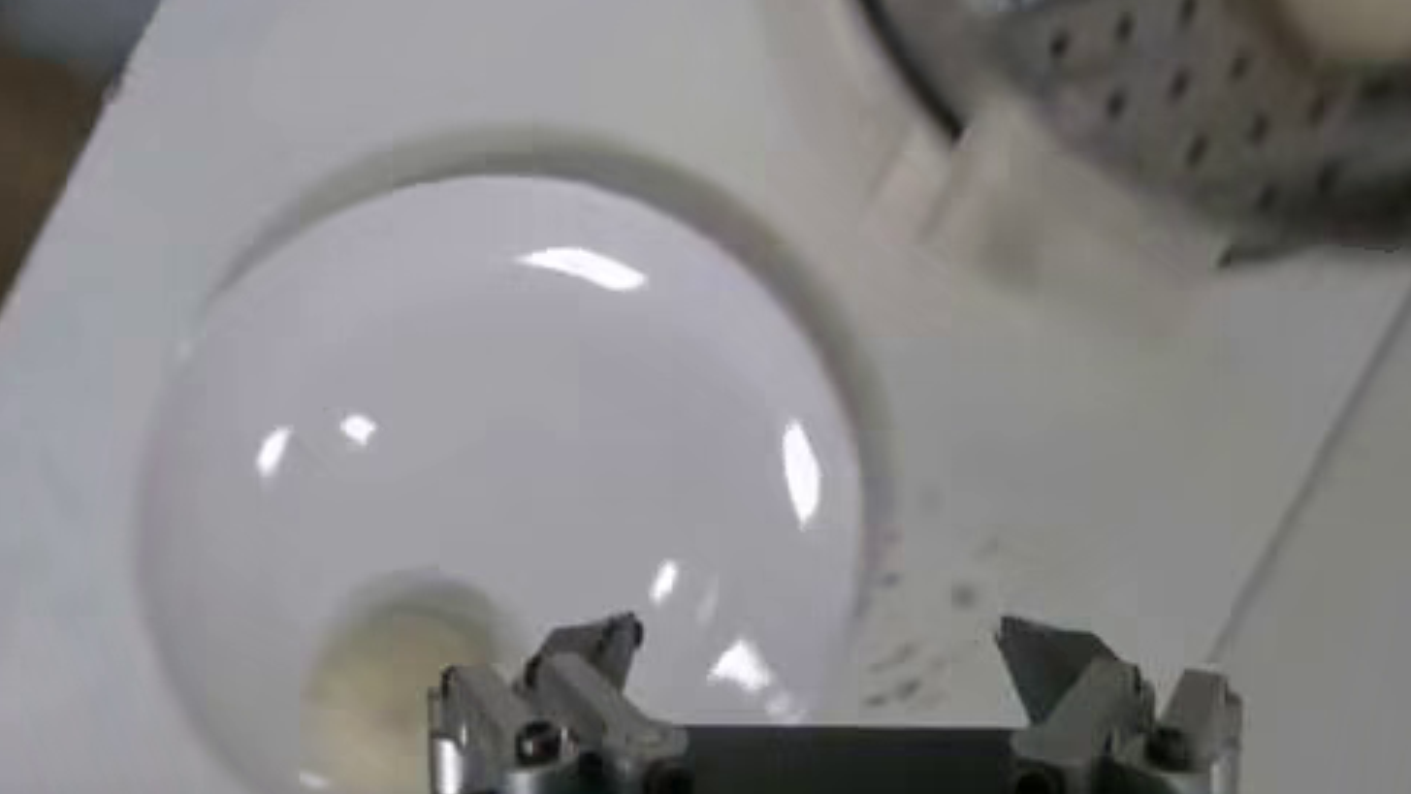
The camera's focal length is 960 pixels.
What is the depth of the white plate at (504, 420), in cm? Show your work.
Physical span ≈ 31.4 cm
Opposite edges: (153, 626), (821, 368)
Apparent span = √((821 − 153)² + (626 − 368)²) = 716 px
Distance = focal length × physical span / apparent span = 960 × 31.4 / 716 = 42.1 cm
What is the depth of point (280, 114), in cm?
40.5
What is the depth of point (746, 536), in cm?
46.1
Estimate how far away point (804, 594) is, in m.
0.460
